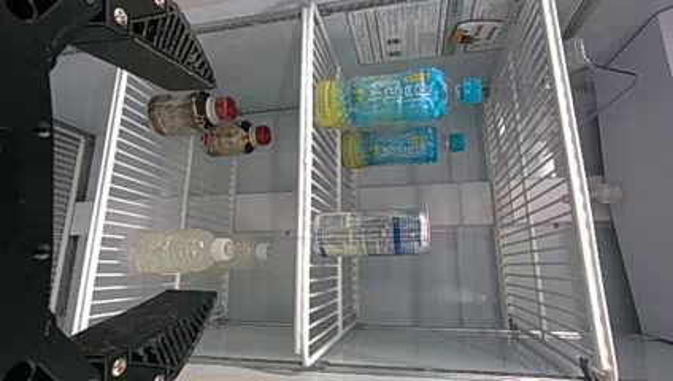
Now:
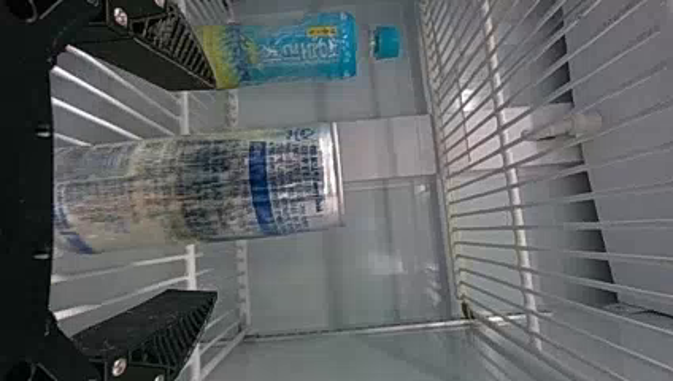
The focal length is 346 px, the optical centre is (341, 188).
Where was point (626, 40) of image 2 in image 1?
[634, 138]
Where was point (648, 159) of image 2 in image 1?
[651, 224]
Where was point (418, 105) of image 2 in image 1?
[481, 175]
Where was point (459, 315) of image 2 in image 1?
[507, 327]
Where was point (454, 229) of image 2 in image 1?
[505, 264]
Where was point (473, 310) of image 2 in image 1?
[517, 323]
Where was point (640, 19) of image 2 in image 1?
[642, 126]
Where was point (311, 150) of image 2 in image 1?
[417, 221]
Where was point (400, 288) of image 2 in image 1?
[464, 304]
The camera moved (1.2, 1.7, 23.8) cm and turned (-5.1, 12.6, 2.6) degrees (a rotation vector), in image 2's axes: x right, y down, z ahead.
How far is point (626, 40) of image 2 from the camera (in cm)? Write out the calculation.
In image 1: (634, 138)
Lens distortion: small
With the camera's turn undone = (634, 138) rotated by (5.1, -12.6, -2.6) degrees = (523, 105)
Disparity in x = 523 − 626 = -103 px
Pixels from centre = 523 − 341 = 182 px
Depth = (focal length × move right − pixels from centre × move ahead) / disparity = (346 × 1.2 − 182 × 23.8) / (-103) = (415.2 − 4331.6) / (-103) = -3916.4 / (-103) = 38.0 cm
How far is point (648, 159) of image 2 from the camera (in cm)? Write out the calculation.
In image 1: (651, 224)
Lens distortion: small
With the camera's turn undone = (651, 224) rotated by (5.1, -12.6, -2.6) degrees = (535, 180)
Disparity in x = 535 − 648 = -113 px
Pixels from centre = 535 − 341 = 194 px
Depth = (focal length × move right − pixels from centre × move ahead) / disparity = (346 × 1.2 − 194 × 23.8) / (-113) = (415.2 − 4617.2) / (-113) = -4202 / (-113) = 37.2 cm
